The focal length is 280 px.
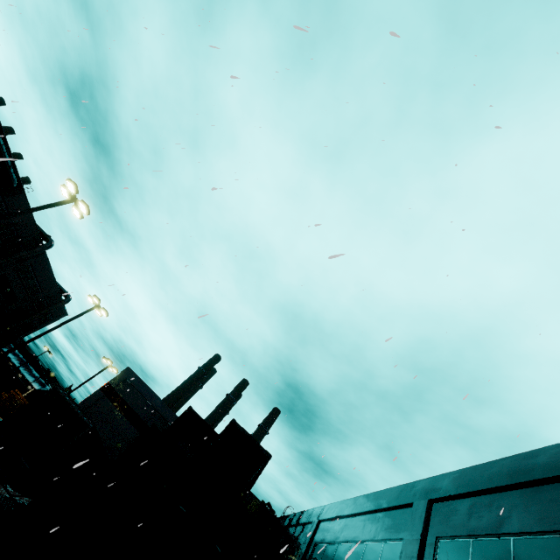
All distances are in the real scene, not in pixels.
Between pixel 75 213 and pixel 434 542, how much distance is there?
78.9ft

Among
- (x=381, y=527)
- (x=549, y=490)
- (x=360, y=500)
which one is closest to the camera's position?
(x=549, y=490)

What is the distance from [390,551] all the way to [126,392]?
92.8ft

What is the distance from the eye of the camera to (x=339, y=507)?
17469 millimetres

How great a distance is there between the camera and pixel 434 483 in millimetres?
11773

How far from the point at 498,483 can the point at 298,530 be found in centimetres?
1805

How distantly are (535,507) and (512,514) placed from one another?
776 mm

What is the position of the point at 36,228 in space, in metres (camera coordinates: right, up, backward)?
(-35.41, 7.44, -40.69)

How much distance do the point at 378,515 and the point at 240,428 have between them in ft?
27.0

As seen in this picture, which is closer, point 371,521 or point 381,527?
point 381,527

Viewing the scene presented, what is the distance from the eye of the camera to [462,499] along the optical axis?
1031cm

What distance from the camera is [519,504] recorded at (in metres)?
8.42

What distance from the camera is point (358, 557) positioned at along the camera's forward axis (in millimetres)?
13375

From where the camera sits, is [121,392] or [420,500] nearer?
[420,500]

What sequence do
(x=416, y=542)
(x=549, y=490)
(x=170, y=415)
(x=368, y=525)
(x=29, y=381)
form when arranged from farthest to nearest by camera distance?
1. (x=29, y=381)
2. (x=170, y=415)
3. (x=368, y=525)
4. (x=416, y=542)
5. (x=549, y=490)

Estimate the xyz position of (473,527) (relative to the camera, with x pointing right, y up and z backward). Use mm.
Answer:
(6359, -8111, -9188)

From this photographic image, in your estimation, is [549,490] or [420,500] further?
[420,500]

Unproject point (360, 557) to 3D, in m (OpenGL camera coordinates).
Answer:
(3.82, -13.11, -13.21)

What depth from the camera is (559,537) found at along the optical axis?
7.14 meters

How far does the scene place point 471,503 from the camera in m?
9.87

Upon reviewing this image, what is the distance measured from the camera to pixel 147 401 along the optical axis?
3048 centimetres

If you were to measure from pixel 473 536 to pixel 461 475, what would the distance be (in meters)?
2.04

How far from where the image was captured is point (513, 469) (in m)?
9.10
